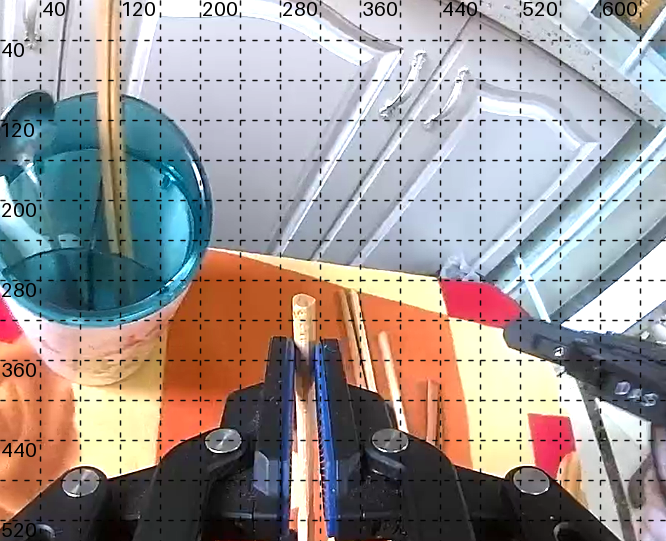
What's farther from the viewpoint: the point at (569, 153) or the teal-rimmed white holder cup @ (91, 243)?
the point at (569, 153)
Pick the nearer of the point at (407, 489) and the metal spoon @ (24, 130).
the point at (407, 489)
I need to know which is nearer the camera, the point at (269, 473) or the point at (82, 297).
the point at (269, 473)
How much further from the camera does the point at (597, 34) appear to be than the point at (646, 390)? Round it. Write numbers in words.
sixty-one centimetres
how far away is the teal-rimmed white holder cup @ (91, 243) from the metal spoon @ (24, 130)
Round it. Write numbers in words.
eight centimetres
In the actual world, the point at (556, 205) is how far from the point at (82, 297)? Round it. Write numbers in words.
eighty-seven centimetres
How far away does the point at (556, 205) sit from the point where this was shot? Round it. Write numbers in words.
eighty-five centimetres
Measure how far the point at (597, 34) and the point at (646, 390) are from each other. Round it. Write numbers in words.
ninety-two centimetres
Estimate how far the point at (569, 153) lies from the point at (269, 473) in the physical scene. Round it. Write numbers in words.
eighty-one centimetres
